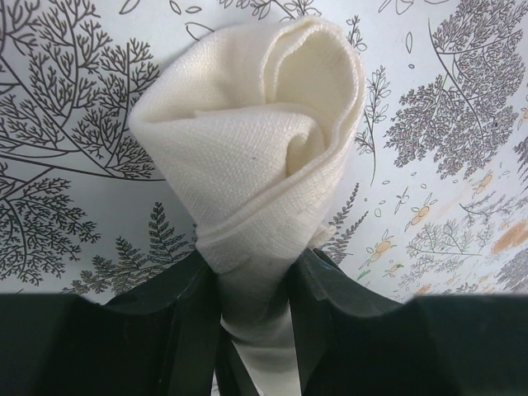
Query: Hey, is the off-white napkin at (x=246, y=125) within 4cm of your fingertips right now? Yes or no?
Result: no
